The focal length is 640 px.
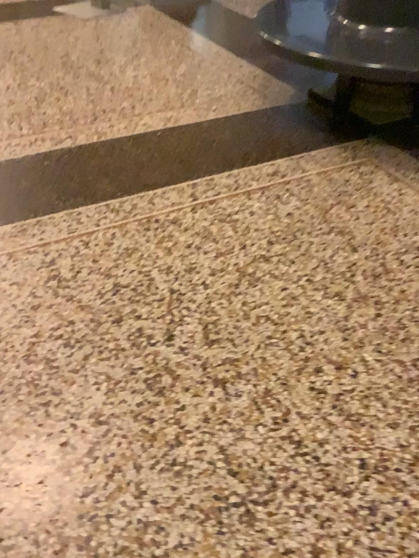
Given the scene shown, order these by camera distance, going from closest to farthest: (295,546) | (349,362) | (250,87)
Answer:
(295,546) → (349,362) → (250,87)

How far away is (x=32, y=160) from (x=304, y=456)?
1800 mm

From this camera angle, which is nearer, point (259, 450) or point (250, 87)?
point (259, 450)

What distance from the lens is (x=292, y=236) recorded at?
2265mm

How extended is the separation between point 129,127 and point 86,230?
2.85ft

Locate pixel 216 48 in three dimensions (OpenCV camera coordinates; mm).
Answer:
(46, -1439, 3975)

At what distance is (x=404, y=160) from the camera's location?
2.73 m

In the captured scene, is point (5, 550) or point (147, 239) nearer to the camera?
point (5, 550)

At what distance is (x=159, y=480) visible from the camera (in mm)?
1476

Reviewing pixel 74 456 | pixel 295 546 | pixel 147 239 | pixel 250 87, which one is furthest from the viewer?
pixel 250 87

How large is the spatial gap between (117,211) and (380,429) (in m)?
1.28

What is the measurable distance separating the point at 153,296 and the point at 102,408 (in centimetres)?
46

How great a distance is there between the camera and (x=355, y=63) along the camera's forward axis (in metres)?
2.56

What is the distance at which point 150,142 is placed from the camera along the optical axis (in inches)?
112

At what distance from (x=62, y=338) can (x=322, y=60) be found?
1.58m

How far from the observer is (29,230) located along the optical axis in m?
2.31

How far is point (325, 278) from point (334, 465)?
0.72 metres

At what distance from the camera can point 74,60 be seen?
376cm

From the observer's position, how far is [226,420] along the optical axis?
1.61 meters

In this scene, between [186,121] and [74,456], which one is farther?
[186,121]

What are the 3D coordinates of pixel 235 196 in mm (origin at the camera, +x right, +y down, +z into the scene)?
(99, -318, 2483)

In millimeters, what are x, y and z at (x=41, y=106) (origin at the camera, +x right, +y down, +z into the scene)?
(-833, -859, 3201)

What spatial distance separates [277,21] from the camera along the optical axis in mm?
2896
